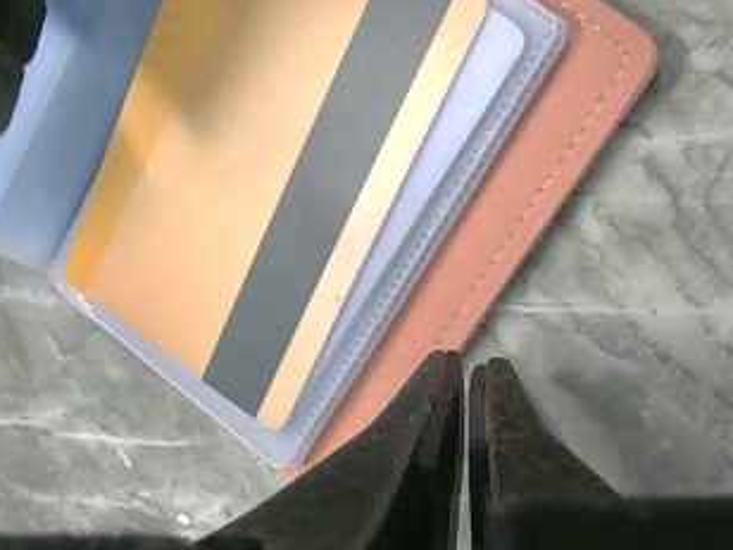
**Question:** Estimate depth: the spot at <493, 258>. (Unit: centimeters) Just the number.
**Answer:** 15.5

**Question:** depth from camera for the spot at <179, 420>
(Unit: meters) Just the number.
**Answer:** 0.195

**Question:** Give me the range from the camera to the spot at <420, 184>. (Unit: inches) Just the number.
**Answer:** 6.0

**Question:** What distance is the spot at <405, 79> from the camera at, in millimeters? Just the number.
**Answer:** 150

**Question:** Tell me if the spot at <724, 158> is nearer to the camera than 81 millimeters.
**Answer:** No

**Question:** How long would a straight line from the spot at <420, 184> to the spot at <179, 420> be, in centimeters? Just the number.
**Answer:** 7.6

